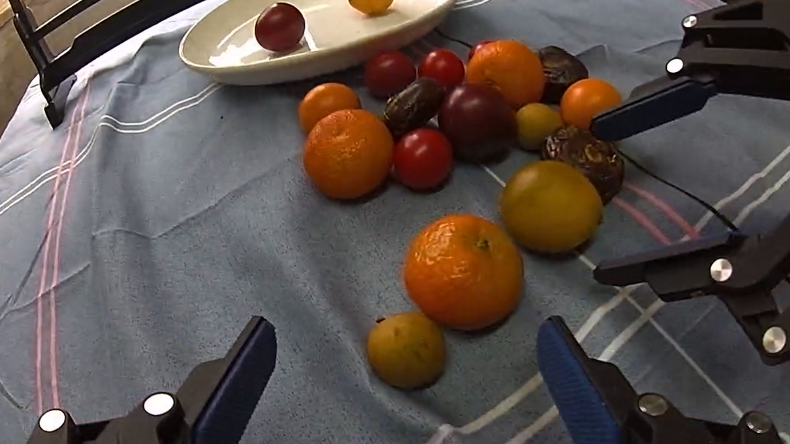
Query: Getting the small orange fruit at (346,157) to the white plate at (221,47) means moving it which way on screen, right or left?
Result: Left.
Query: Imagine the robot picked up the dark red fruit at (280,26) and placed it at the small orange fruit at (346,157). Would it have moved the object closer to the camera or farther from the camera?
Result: Closer.
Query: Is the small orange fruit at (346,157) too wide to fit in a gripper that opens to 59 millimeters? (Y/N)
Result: N.
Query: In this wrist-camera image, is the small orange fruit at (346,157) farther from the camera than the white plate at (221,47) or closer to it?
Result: Closer.
